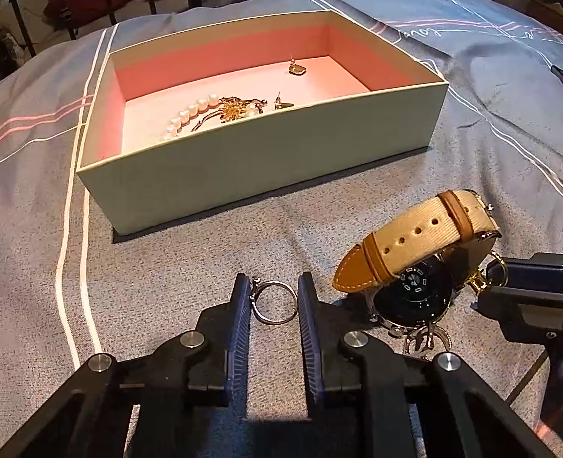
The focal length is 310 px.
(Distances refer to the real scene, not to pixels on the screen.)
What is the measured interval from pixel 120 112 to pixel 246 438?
225mm

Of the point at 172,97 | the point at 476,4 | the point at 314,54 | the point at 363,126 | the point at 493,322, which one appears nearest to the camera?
the point at 493,322

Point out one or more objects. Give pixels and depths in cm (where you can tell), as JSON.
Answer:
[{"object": "bed", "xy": [1, 266]}, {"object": "open jewelry box", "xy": [266, 161], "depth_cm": 14.2}]

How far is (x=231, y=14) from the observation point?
0.32 meters

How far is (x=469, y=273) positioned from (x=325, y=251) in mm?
66

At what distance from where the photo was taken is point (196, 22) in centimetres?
30.2

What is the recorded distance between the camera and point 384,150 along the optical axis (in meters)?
0.17

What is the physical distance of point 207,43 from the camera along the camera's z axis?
0.21m

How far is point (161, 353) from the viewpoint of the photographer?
0.07 m

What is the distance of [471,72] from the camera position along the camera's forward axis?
234mm

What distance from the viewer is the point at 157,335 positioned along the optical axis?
0.372ft

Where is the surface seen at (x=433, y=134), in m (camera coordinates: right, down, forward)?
(0.097, -0.058, 0.172)

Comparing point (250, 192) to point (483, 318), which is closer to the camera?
point (483, 318)

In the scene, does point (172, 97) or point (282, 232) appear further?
point (172, 97)

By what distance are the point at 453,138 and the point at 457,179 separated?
0.04 m

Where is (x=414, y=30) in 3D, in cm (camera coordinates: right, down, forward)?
(16.0, -23.0, 28.4)

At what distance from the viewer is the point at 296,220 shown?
14.8 cm

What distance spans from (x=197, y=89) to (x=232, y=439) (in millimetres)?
237
